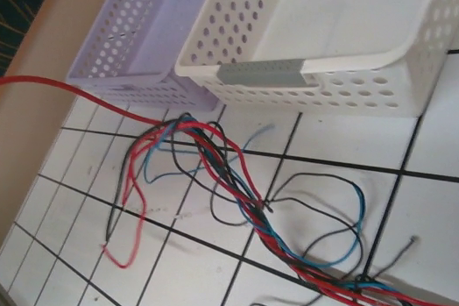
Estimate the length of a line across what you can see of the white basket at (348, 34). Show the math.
Actual size ≈ 21.5 cm
Edges: (180, 53), (445, 53)
Apparent size = 445 - 180 = 265 px
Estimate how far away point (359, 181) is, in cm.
26.3
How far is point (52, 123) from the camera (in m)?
0.725
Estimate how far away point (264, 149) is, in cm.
33.3
